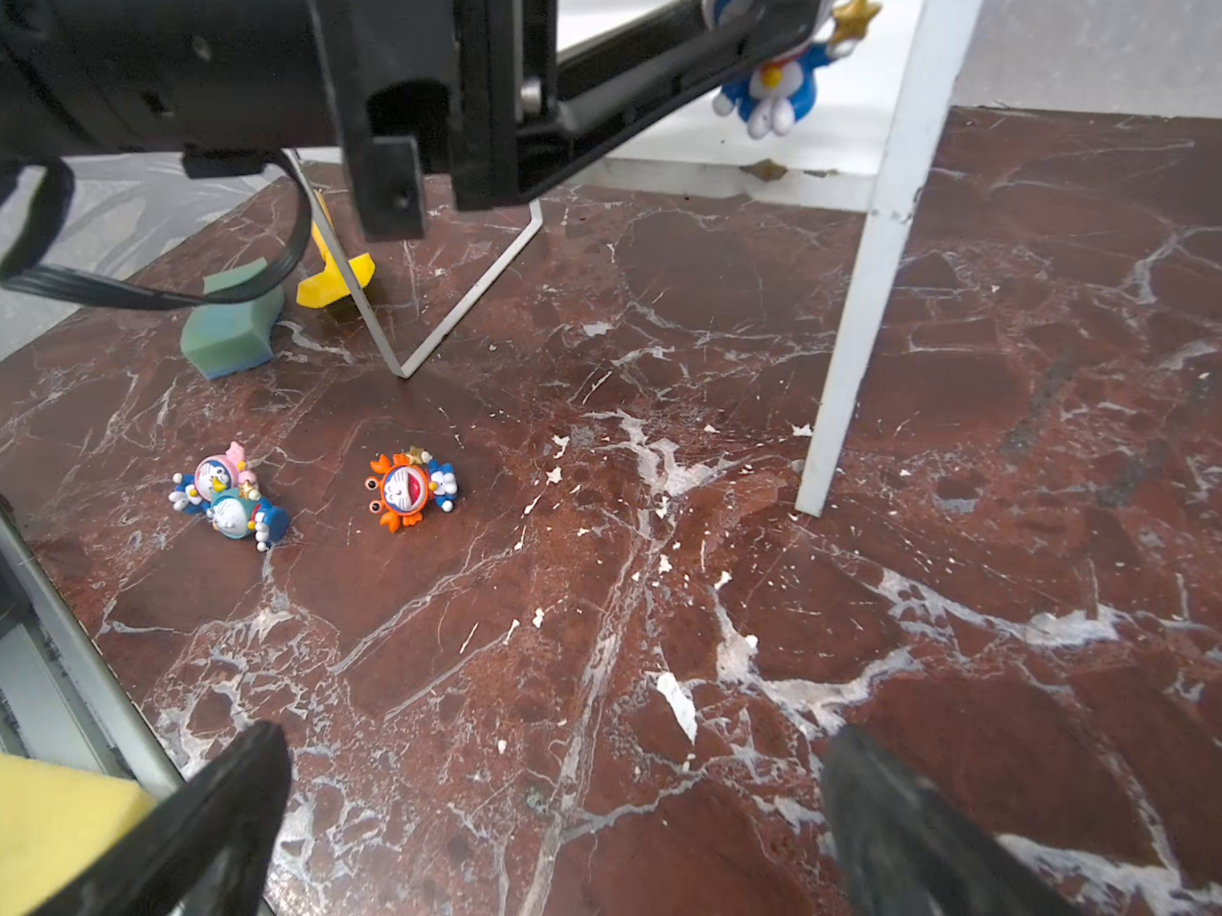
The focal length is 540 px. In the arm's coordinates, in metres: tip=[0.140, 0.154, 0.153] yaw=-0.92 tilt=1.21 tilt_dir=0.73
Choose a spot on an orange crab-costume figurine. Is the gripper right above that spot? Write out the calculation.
Orange crab-costume figurine: pixel (415, 482)
Spot straight below the gripper: (630, 858)
Error right in the image ≈ -0.101 m
Error up in the image ≈ 0.165 m
Image right, in the arm's axes = (cos(yaw), sin(yaw)) = (cos(-0.92), sin(-0.92)) = (0.606, -0.796)
Image up, in the arm's axes = (-sin(yaw), cos(yaw)) = (0.796, 0.606)
Move = error right * image right + error up * image up = -0.101 * (0.606, -0.796) + 0.165 * (0.796, 0.606) = (0.070, 0.180) m
Target = tip + move = (0.140, 0.154) + (0.070, 0.180) = (0.210, 0.334) m
Distance to move = sqrt(0.070^2 + 0.180^2) = 0.193 m
Lined up (within 0.02 m)? 0.193 >= 0.02, so no
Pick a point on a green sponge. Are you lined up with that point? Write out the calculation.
Green sponge: pixel (222, 331)
Spot straight below the gripper: (630, 858)
Error right in the image ≈ -0.287 m
Error up in the image ≈ 0.330 m
Image right, in the arm's axes = (cos(yaw), sin(yaw)) = (cos(-0.92), sin(-0.92)) = (0.606, -0.796)
Image up, in the arm's axes = (-sin(yaw), cos(yaw)) = (0.796, 0.606)
Move = error right * image right + error up * image up = -0.287 * (0.606, -0.796) + 0.330 * (0.796, 0.606) = (0.089, 0.428) m
Target = tip + move = (0.140, 0.154) + (0.089, 0.428) = (0.229, 0.582) m
Distance to move = sqrt(0.089^2 + 0.428^2) = 0.437 m
Lined up (within 0.02 m)? 0.437 >= 0.02, so no
